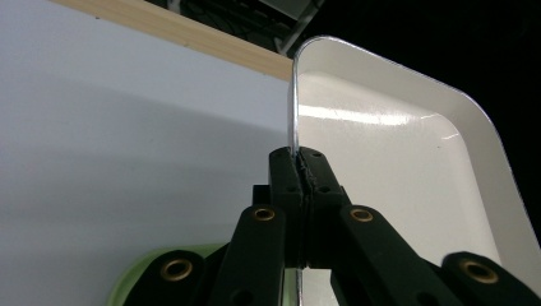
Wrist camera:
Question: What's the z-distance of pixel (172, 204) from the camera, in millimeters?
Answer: Around 215 mm.

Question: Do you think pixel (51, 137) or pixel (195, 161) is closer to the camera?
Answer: Pixel (51, 137).

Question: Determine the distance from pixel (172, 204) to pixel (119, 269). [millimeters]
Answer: Around 57 mm.

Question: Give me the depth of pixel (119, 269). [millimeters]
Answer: Around 172 mm.

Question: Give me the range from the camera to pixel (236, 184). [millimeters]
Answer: Around 259 mm.

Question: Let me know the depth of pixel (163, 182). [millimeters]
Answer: Around 220 mm.

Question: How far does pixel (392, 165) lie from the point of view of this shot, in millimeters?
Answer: Around 155 mm.

